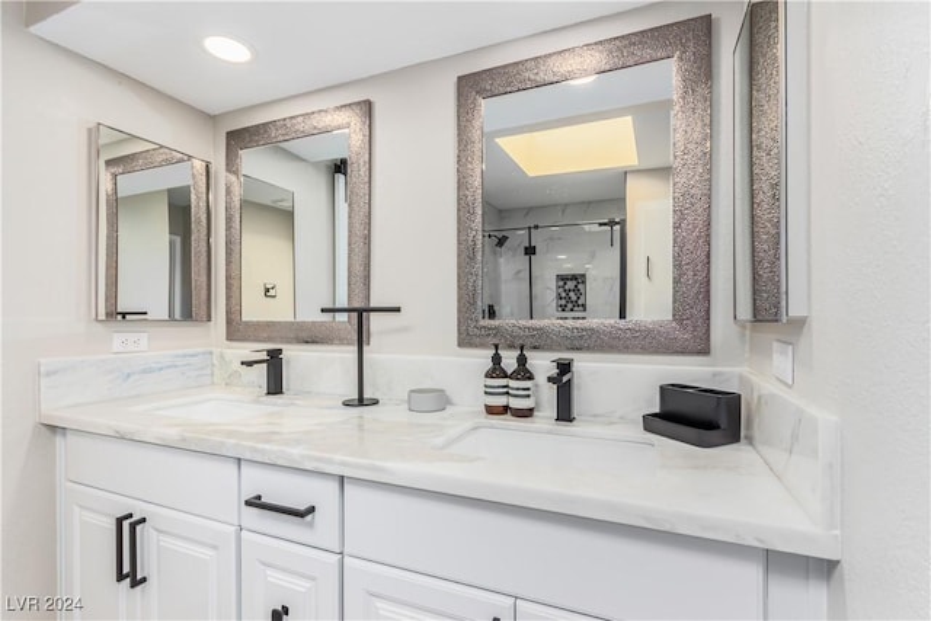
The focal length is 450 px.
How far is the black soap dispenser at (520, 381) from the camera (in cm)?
131.2
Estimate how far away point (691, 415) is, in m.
1.055
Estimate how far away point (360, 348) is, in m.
1.505
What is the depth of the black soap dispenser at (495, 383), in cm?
133.4
